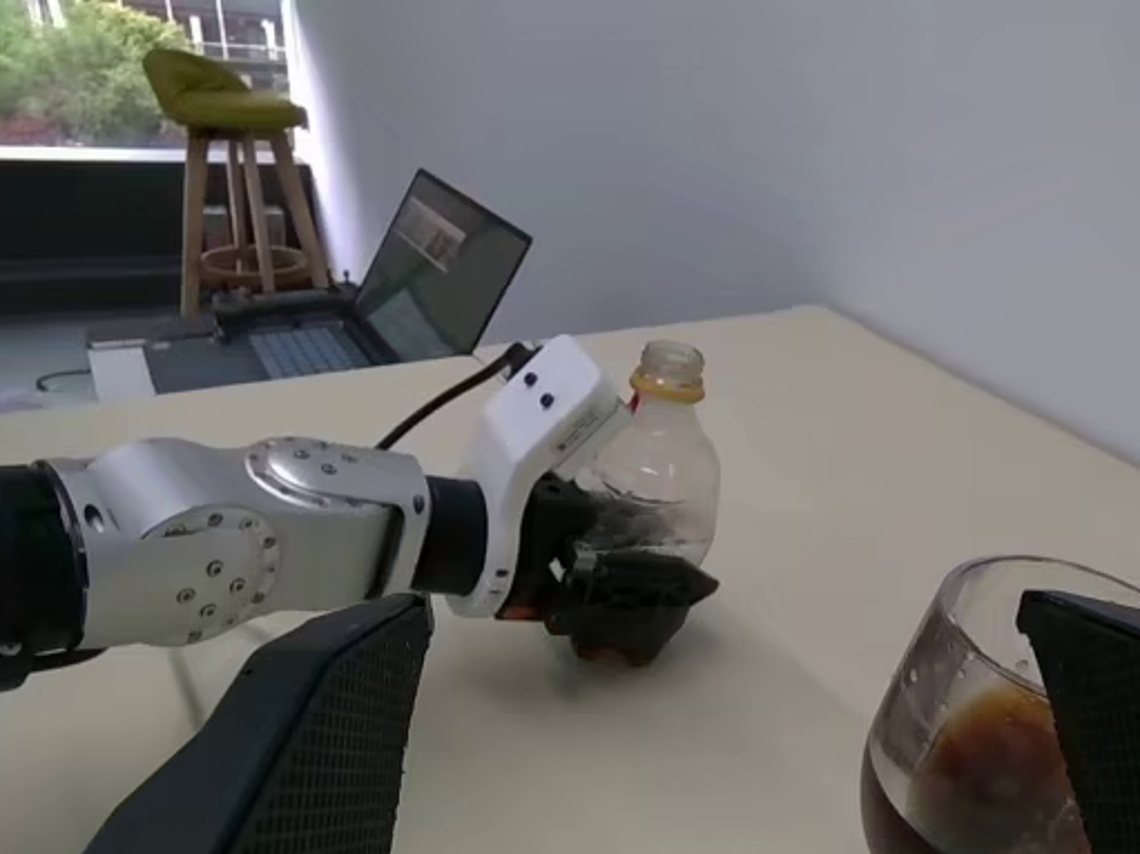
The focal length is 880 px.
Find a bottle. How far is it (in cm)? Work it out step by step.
Position in the image: (657, 469)
Edges: (642, 549), (668, 341)
Size in pixels = sqrt((668 - 642)^2 + (549 - 341)^2) = 210 px
True size ≈ 9.4 cm
Depth = focal length * true size / size in pixels = 880 * 9.4 / 210 = 39.4 cm
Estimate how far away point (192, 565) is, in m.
0.277
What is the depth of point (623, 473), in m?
0.391
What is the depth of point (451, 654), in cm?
42.6
